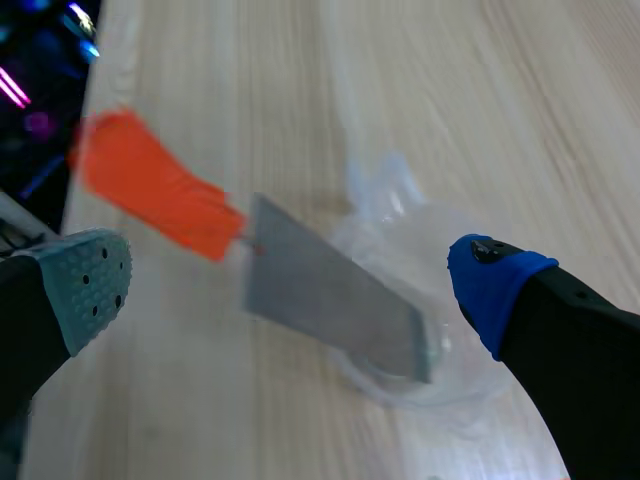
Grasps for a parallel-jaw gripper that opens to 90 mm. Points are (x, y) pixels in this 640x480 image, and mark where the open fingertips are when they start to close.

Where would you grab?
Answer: [[110, 239], [191, 168]]

